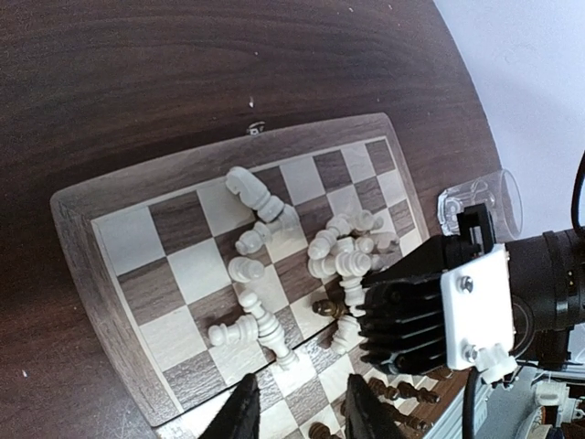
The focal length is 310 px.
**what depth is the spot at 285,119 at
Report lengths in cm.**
24.5

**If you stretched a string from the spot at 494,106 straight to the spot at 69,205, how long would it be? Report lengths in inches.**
27.7

